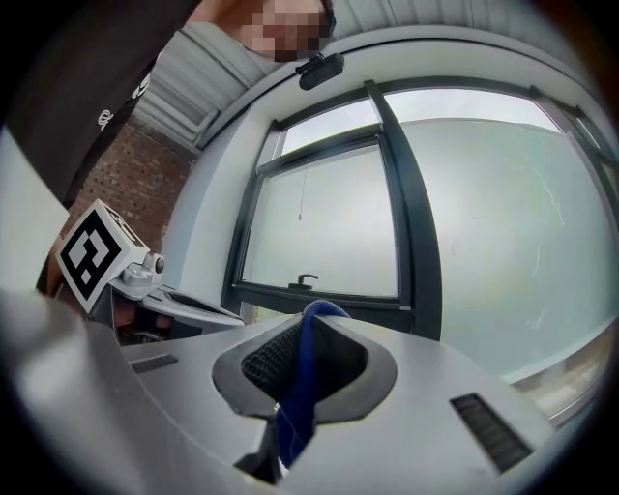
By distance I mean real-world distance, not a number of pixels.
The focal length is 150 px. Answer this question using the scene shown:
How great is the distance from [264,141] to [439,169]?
1.272 m

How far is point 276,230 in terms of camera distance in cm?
84.6

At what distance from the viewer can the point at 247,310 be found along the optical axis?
816 millimetres

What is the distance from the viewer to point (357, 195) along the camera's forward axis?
0.662m

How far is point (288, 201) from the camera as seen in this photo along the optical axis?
86.3 cm

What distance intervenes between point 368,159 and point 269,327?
34.05 inches

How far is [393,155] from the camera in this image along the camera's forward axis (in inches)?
21.04

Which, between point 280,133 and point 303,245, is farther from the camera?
point 280,133

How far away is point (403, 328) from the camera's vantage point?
38.7 centimetres

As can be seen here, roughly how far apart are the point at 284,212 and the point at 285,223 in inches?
3.19

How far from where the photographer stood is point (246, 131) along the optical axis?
0.909m

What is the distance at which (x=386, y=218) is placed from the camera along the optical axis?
1.884 feet

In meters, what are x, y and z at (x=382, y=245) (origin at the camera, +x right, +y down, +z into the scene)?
(0.289, -0.003, 0.557)

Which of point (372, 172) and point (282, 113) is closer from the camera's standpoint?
point (372, 172)

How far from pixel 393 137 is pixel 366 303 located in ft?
2.448

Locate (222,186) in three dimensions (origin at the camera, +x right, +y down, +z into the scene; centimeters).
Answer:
(-53.9, -36.5, 77.4)

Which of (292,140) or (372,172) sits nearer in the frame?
(372,172)
